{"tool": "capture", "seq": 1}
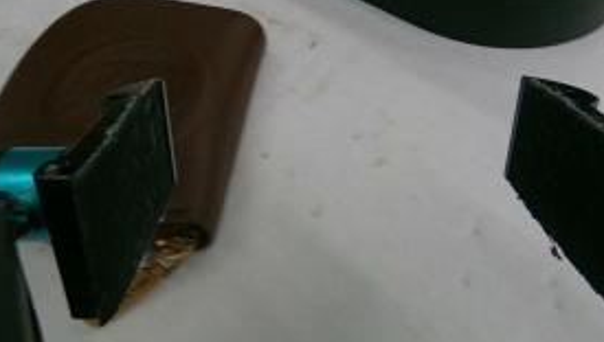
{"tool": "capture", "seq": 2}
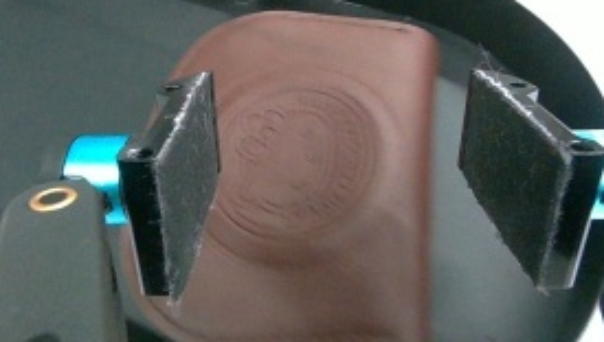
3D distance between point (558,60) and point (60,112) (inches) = 7.1
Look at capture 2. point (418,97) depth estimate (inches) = 5.9
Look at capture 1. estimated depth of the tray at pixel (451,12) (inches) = 8.4
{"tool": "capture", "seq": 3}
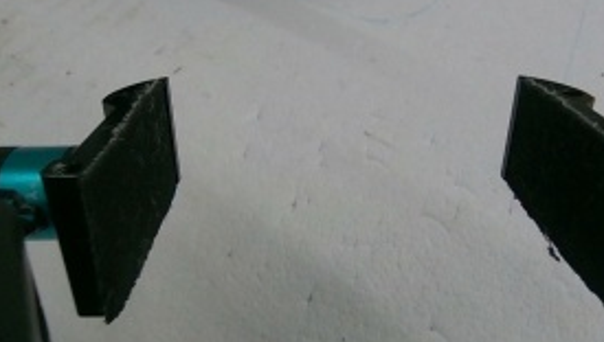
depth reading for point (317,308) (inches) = 5.8
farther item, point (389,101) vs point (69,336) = point (389,101)
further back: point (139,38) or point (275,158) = point (139,38)
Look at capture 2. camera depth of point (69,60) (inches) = 7.8
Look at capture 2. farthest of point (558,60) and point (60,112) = point (60,112)
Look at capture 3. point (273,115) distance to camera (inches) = 7.4
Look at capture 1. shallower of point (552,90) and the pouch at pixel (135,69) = point (552,90)
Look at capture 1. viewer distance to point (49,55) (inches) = 6.9
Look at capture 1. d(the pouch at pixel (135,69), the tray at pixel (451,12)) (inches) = 5.5
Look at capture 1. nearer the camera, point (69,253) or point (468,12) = point (69,253)
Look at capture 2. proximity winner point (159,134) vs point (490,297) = point (159,134)
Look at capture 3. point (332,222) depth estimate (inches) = 6.4
